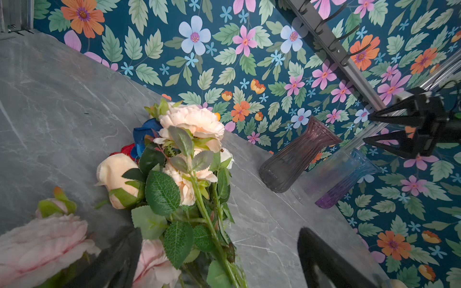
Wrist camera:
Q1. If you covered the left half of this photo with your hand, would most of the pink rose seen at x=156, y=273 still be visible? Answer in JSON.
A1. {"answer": "no"}

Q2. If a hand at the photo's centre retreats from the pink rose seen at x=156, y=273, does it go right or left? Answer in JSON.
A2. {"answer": "right"}

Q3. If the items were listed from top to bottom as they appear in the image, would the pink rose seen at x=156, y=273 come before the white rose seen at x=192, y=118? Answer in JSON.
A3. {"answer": "no"}

